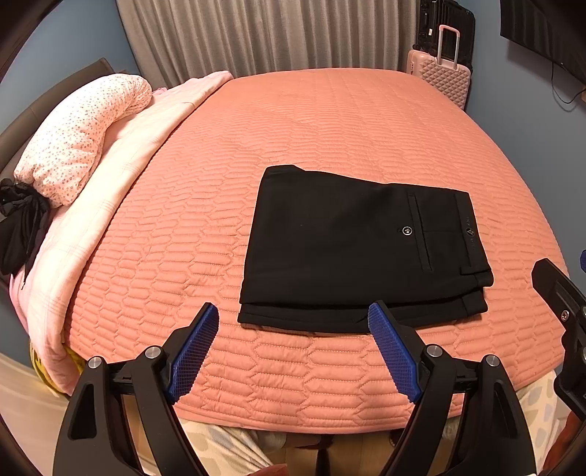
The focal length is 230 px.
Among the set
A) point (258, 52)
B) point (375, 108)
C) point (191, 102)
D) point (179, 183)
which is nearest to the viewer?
point (179, 183)

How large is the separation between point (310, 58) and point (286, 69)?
19.5 cm

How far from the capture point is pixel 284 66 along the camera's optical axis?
4.125 feet

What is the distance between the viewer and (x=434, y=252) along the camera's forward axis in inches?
10.38

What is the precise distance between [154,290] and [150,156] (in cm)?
46.7

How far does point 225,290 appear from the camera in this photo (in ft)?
0.969

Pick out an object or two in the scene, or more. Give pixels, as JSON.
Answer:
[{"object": "dotted pillow", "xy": [81, 136]}]

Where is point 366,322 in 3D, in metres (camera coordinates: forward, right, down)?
(0.241, 0.082, 0.089)

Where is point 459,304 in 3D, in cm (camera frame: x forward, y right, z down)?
(22.5, 20.8, 7.5)

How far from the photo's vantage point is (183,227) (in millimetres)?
372

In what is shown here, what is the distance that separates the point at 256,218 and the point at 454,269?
286 millimetres

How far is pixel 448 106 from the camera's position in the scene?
636 mm

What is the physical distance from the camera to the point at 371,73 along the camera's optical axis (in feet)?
2.884

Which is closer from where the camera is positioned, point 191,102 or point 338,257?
point 338,257

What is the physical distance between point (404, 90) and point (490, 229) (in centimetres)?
75.0

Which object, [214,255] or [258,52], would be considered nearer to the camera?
[214,255]

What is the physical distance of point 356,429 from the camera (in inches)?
7.29

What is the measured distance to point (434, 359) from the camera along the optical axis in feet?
0.214
